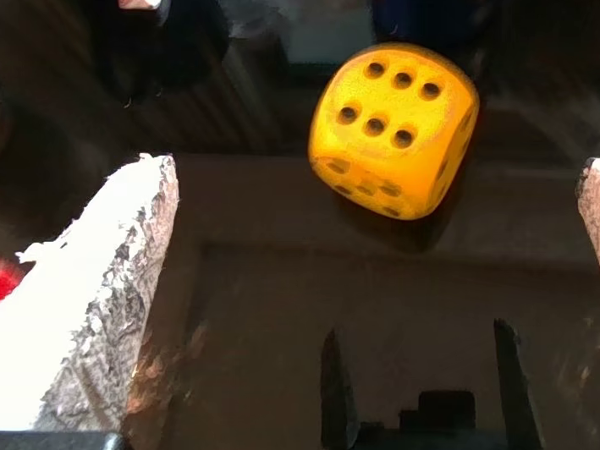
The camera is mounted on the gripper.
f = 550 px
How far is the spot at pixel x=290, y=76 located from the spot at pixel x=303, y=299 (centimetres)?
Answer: About 11.6 cm
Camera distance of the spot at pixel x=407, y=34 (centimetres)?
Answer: About 25.3 cm
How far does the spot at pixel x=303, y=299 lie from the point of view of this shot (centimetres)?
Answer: About 22.9 cm
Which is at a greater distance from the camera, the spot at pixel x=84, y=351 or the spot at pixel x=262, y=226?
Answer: The spot at pixel x=262, y=226
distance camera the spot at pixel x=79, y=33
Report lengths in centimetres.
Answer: About 32.0 cm
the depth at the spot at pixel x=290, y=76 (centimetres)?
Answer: About 27.4 cm
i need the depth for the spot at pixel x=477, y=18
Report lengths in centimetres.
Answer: About 24.6 cm
